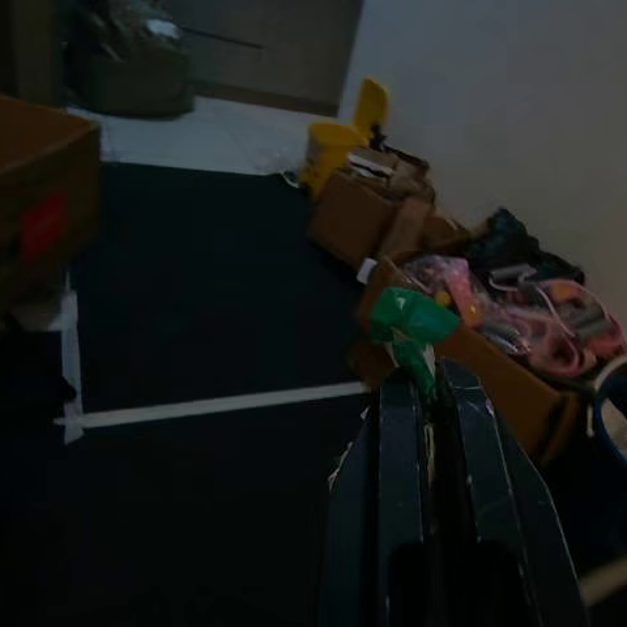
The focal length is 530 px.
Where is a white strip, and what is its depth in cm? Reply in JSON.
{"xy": [214, 405], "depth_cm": 105.5}
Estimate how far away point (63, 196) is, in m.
0.691
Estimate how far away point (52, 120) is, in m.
0.743
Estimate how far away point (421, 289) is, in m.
1.023
